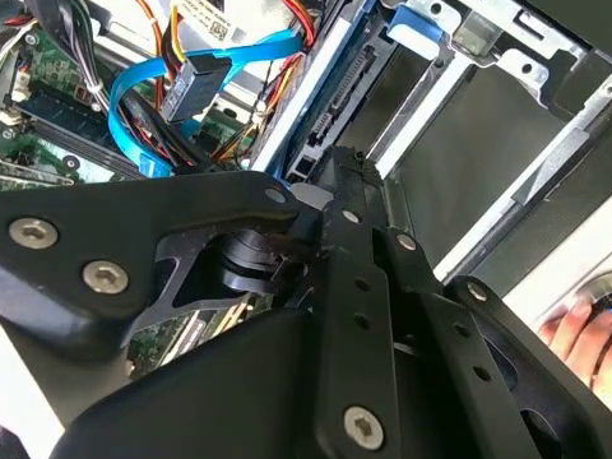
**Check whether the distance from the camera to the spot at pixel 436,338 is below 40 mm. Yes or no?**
No.

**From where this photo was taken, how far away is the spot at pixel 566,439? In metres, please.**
0.094 m.

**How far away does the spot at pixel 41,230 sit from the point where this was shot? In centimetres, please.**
7.3 cm.

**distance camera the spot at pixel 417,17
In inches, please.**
6.0 in.

